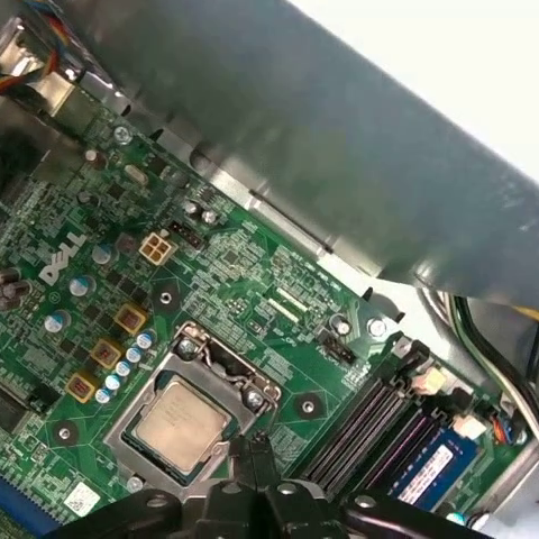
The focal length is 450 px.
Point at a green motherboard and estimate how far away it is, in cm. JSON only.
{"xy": [128, 249], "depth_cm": 18.1}
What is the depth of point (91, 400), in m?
0.190
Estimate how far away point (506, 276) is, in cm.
7.0
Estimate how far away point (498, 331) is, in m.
0.188
